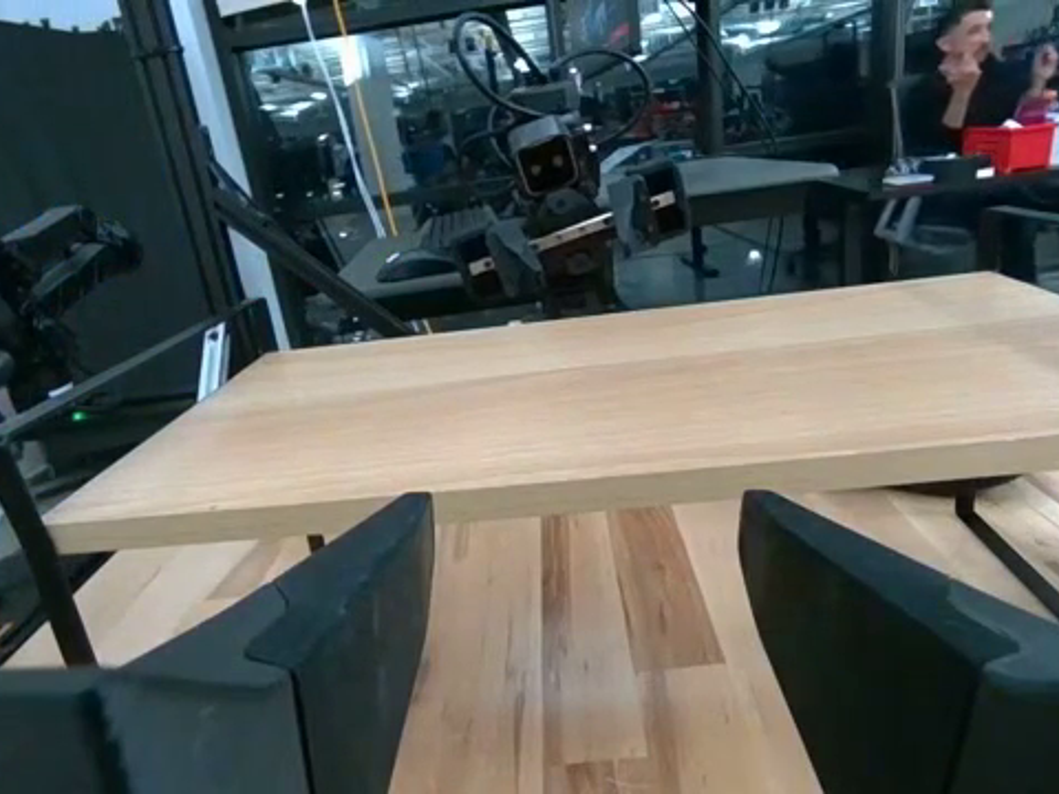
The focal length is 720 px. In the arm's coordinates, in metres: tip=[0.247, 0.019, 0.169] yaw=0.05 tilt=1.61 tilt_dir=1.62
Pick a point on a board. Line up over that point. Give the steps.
Board: pixel (581, 409)
Where the gripper would land: (619, 727)
Gap right in the image ~ 0.004 m
Gap up in the image ~ 0.154 m
Image right, in the arm's axes = (cos(yaw), sin(yaw)) = (cos(0.05), sin(0.05)) = (0.999, 0.050)
Image up, in the arm's axes = (-sin(yaw), cos(yaw)) = (-0.050, 0.999)
Move = gap right * image right + gap up * image up = 0.004 * (0.999, 0.050) + 0.154 * (-0.050, 0.999) = (-0.004, 0.154) m
Target = tip + move = (0.247, 0.019) + (-0.004, 0.154) = (0.243, 0.173) m
Length of the move = sqrt((-0.004)**2 + 0.154**2) = 0.154 m
Lined up to begin with (within 0.02 m)? 0.154 >= 0.02, so no
